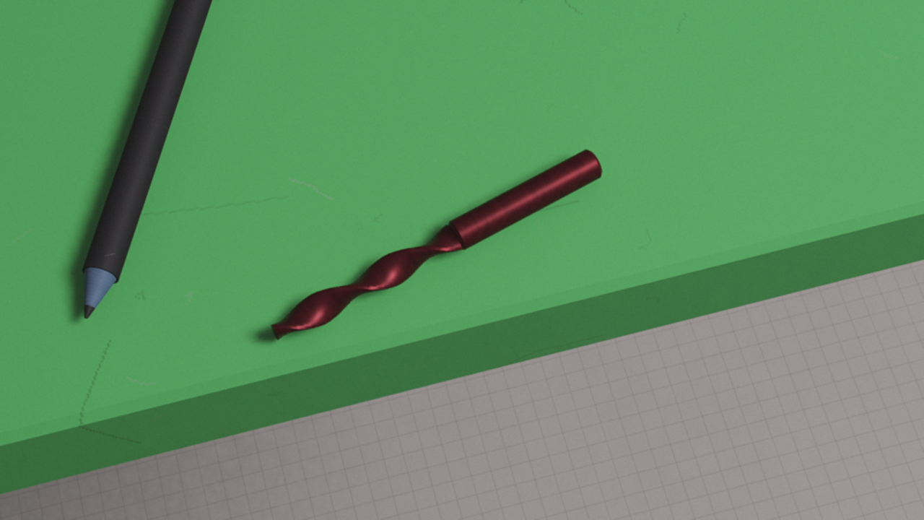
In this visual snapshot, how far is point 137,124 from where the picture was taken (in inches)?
15.82

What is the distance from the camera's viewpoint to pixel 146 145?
1.310ft

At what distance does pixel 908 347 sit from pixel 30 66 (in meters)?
0.914

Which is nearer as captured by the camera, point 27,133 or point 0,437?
point 0,437

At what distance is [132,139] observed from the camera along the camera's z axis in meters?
0.400

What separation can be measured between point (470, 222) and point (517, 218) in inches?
0.41

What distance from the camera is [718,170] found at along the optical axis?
40.2 centimetres

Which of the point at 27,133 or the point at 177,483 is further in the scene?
the point at 177,483

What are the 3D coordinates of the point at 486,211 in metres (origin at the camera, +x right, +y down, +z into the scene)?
(0.005, -0.010, 0.391)

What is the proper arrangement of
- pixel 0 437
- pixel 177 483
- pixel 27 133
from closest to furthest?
pixel 0 437 → pixel 27 133 → pixel 177 483

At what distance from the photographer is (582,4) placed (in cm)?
42.1

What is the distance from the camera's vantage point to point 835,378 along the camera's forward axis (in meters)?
1.228

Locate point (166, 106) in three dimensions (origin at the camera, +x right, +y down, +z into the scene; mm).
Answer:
(-64, -33, 404)

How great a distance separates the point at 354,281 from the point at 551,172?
4.8 cm

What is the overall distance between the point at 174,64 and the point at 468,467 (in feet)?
2.694

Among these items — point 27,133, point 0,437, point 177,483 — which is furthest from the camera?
point 177,483

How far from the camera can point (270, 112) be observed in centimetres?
41.1

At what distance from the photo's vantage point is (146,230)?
39.9 centimetres

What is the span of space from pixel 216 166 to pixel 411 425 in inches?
32.49

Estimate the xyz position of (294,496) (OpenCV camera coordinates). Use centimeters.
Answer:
(-10.8, 15.3, 120.1)

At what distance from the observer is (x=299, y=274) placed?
394 millimetres
